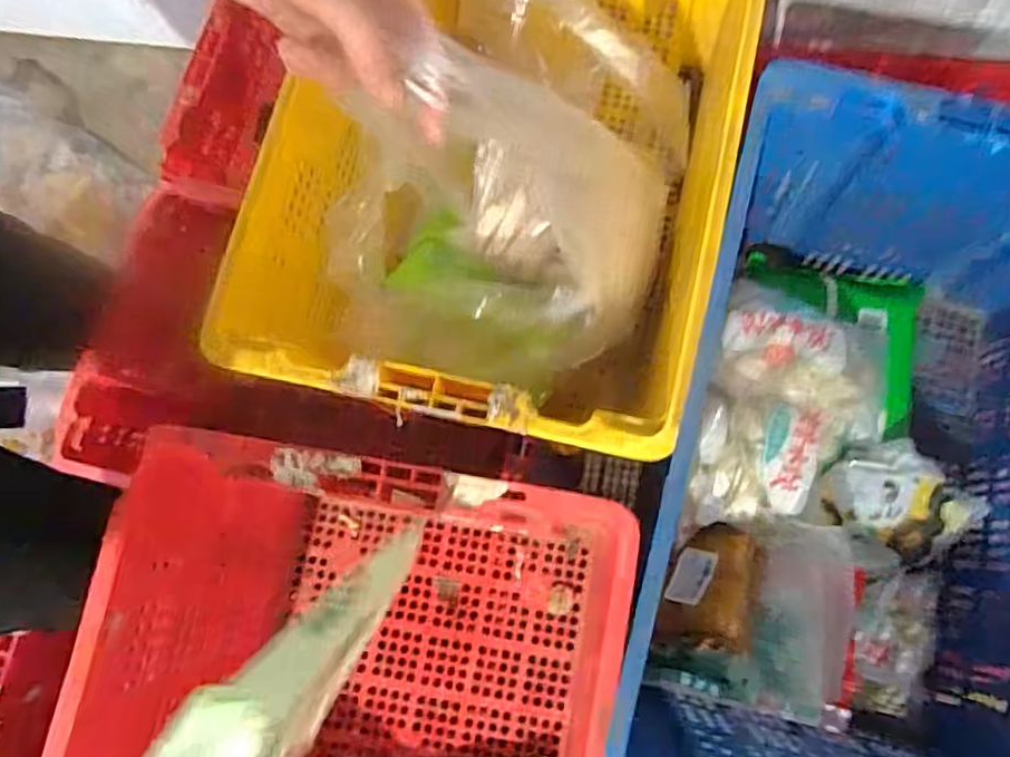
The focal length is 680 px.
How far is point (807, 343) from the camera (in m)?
0.675
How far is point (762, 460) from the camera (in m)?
0.664
